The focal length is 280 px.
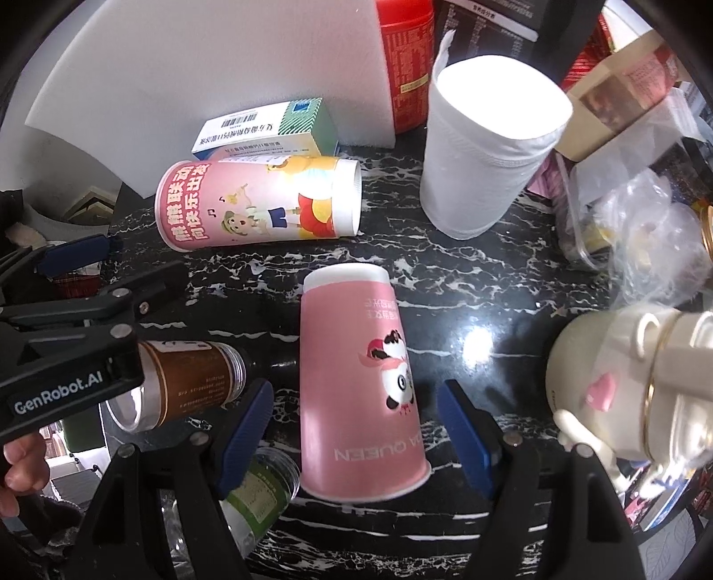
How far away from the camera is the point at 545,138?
8.4 cm

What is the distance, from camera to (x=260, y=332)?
0.782 feet

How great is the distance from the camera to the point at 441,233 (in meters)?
0.219

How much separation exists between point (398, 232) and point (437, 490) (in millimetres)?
231

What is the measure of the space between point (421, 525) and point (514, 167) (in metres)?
0.290

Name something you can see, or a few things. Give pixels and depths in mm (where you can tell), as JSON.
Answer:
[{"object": "paper towel roll", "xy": [486, 147], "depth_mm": 98}, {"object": "black marble table", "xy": [468, 277], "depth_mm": 211}, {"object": "red canister", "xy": [406, 58]}, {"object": "cream teapot", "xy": [624, 384]}, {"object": "pink panda paper cup", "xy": [357, 384], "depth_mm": 145}]

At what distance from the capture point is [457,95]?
0.089 m

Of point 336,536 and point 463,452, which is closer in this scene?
point 463,452

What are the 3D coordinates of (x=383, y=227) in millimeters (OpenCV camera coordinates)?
(24, -69, 227)

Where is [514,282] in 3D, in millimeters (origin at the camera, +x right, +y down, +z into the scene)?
(135, -22, 203)

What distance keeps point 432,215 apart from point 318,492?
213 millimetres

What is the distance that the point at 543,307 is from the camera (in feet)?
0.643

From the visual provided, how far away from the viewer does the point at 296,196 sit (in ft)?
0.567

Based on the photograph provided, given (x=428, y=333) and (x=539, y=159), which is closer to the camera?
(x=539, y=159)

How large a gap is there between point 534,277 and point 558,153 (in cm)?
11.3

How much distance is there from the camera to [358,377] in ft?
0.479

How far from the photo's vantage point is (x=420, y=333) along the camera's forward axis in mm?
214

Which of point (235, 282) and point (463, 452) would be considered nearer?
point (463, 452)
